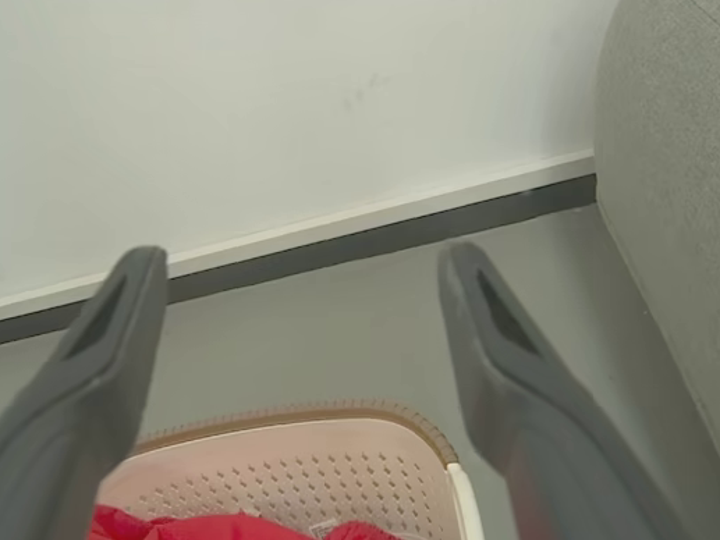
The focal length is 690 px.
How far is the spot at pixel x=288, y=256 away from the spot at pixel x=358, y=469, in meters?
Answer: 0.322 m.
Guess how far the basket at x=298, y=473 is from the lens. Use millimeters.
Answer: 534 mm.
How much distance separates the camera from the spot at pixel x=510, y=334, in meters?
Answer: 0.101 m.
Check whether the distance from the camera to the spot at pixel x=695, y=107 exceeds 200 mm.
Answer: Yep.
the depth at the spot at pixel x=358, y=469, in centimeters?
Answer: 52.3 cm.
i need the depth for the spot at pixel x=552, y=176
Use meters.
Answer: 0.722 m.
